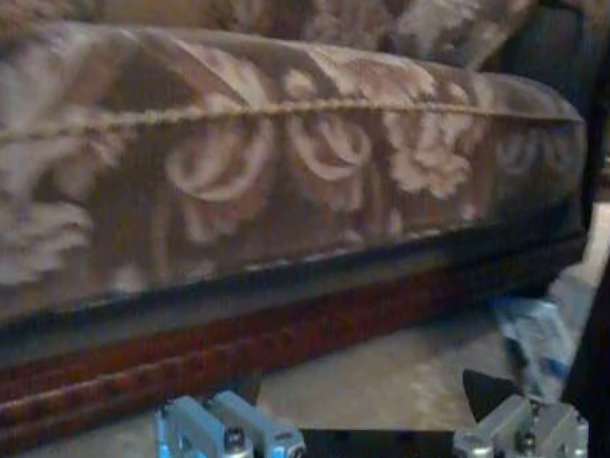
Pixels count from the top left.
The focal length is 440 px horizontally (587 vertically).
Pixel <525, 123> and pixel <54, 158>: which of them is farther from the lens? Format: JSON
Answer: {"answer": "pixel <525, 123>"}
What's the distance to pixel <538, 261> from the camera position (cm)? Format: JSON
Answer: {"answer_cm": 113.9}
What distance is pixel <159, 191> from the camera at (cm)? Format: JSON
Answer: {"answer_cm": 51.2}
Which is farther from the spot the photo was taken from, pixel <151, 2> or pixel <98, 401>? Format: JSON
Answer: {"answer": "pixel <151, 2>"}
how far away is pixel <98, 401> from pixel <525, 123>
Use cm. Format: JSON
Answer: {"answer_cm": 83.5}
